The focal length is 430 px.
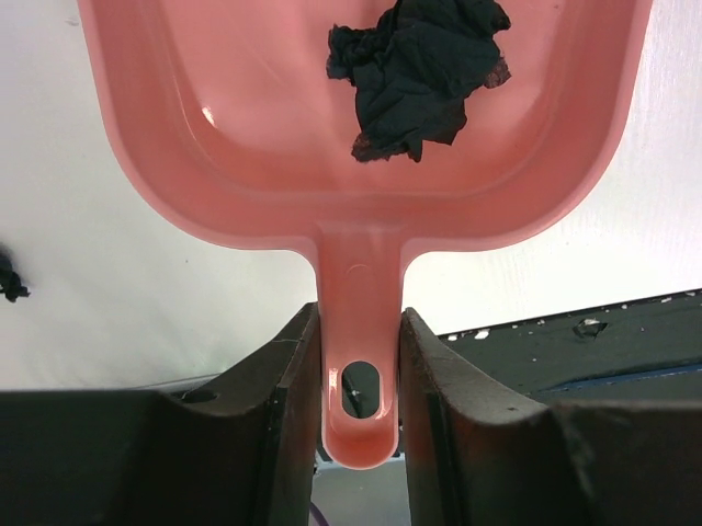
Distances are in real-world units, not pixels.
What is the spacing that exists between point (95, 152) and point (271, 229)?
0.14 meters

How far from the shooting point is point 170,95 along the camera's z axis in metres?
0.13

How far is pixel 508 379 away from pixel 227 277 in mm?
197

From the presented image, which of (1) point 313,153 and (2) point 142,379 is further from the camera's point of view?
(2) point 142,379

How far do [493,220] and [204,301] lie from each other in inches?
7.88

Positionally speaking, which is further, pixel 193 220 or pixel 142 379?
pixel 142 379

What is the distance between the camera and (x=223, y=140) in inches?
5.51

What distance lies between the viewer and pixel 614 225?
0.736ft

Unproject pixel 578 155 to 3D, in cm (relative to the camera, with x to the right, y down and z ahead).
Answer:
(6.2, -3.1, 12.0)

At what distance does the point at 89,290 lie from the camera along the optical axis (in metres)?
0.27

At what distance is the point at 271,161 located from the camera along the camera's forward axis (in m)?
0.14

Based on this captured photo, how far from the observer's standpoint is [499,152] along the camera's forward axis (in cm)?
13.7

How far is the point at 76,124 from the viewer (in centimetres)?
20.7

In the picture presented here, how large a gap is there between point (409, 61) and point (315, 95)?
3.2 centimetres

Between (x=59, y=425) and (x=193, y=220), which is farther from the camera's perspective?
(x=193, y=220)

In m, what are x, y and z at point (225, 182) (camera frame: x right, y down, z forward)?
(-0.042, -0.026, 0.138)

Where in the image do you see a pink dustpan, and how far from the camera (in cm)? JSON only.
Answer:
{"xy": [263, 132], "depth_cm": 14.0}

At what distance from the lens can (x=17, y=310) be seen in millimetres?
281
